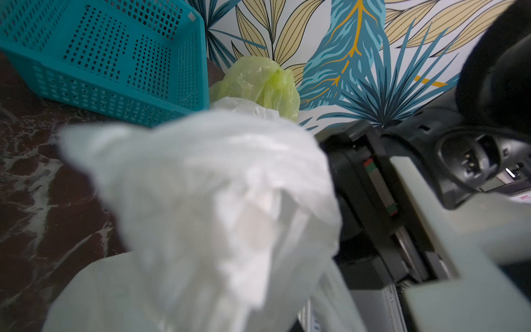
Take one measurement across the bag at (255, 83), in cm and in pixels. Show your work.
Actual size ≈ 19.6 cm
Opposite edges: (224, 77), (298, 93)
Apparent size = √((298 − 224)² + (93 − 77)²) = 76 px
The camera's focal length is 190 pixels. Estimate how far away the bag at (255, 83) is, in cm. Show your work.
Distance from the camera = focal length × actual size ÷ apparent size = 190 × 19.6 ÷ 76 = 49.0 cm
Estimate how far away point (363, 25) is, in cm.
52.9
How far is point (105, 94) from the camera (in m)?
0.272
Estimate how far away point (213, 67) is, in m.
0.616
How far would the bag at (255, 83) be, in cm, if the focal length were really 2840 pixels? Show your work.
Distance from the camera = focal length × actual size ÷ apparent size = 2840 × 19.6 ÷ 76 = 732.4 cm
